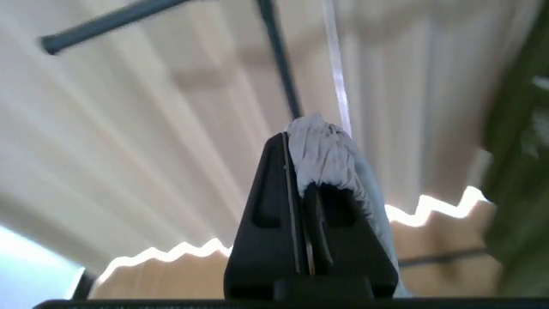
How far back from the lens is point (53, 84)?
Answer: around 0.633 metres
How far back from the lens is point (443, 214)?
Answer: around 1.112 metres
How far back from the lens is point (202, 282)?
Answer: around 1.244 metres
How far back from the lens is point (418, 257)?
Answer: around 1.042 metres
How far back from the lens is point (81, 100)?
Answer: around 0.665 metres
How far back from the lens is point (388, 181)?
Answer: around 0.948 metres
